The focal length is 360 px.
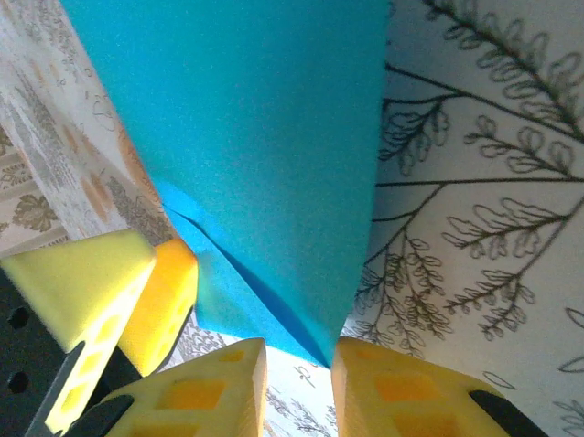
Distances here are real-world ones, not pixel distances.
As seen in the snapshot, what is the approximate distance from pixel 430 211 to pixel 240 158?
47 millimetres

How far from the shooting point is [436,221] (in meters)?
0.06

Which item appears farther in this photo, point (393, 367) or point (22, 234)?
point (22, 234)

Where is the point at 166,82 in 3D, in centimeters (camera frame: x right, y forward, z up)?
(-3.4, 9.7, 3.7)

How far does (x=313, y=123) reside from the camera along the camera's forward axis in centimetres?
6.9

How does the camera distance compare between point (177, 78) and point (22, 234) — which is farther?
point (22, 234)

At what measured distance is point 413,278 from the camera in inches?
2.89

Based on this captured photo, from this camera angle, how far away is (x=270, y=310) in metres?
0.12

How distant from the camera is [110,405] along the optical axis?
0.06 metres

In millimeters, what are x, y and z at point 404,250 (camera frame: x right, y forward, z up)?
(23, 72, -6)

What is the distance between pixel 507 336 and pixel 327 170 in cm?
4.5

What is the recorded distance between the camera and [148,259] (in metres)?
0.12

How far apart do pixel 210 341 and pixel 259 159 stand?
16.8 centimetres

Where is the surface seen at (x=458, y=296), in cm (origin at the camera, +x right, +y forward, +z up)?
(3.2, 6.7, -1.5)

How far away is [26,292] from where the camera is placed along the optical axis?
0.332ft

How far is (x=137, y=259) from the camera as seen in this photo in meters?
0.12

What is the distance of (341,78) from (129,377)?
16.1cm

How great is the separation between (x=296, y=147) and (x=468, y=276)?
0.04m

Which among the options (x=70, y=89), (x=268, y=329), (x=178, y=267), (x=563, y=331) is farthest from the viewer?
(x=70, y=89)

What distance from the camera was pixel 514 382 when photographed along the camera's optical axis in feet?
0.22

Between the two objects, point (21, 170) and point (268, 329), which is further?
point (21, 170)

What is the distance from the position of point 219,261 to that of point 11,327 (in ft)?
0.20

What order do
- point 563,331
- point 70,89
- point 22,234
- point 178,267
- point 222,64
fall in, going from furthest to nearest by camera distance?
point 22,234 → point 70,89 → point 178,267 → point 222,64 → point 563,331
